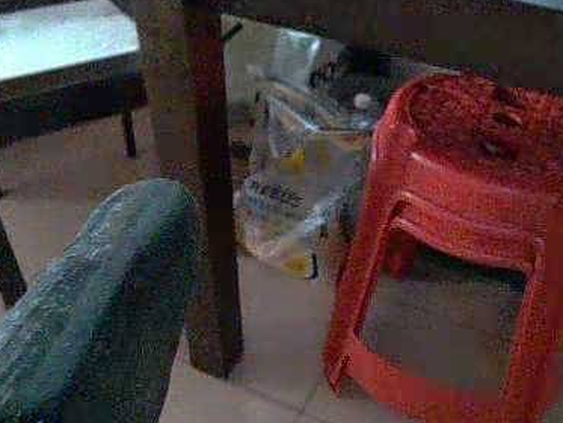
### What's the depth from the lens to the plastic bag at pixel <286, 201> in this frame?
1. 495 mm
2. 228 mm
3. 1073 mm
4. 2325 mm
3. 1073 mm

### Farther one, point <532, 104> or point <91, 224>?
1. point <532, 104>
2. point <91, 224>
1. point <532, 104>

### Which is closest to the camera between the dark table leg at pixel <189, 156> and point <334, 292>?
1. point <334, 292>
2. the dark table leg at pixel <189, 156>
2. the dark table leg at pixel <189, 156>

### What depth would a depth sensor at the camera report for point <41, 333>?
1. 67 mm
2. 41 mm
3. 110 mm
1. 67 mm

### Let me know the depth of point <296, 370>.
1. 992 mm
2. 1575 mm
1. 992 mm

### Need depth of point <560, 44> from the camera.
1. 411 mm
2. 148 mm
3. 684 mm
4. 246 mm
1. 411 mm

